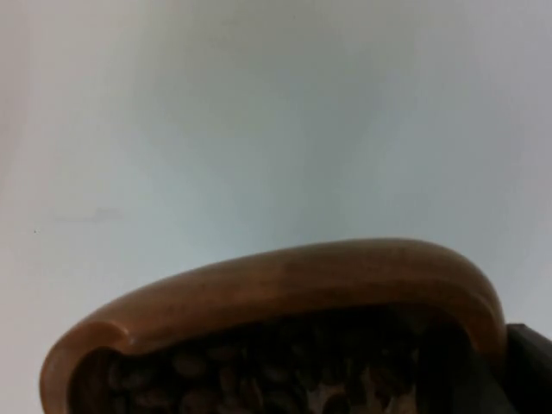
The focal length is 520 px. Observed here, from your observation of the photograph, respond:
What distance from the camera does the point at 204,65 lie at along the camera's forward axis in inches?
11.22

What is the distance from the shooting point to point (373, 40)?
0.962 feet

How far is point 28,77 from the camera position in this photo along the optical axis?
276mm

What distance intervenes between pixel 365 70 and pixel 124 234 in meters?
0.16

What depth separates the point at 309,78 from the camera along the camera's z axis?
293 millimetres

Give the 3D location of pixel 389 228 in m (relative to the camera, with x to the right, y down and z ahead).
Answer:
(0.068, 0.004, 0.313)

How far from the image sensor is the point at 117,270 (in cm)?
29.8

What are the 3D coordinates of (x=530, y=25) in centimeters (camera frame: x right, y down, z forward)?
(14.6, -11.2, 30.2)

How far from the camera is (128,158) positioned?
28.8 centimetres

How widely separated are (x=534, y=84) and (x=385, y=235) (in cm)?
12.3

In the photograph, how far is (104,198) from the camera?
0.29m

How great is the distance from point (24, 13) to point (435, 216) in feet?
0.82

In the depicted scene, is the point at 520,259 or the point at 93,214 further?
the point at 520,259

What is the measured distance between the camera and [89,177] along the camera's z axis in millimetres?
288

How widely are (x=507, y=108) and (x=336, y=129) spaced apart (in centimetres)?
10.2

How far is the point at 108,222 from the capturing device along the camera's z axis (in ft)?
0.96

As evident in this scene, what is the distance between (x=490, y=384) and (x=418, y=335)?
2.1 cm

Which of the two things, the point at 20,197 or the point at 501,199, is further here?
the point at 501,199

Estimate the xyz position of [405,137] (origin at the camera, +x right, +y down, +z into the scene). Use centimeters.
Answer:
(7.6, -4.9, 30.5)

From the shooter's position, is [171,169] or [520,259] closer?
[171,169]

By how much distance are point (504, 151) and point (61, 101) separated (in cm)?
25.1
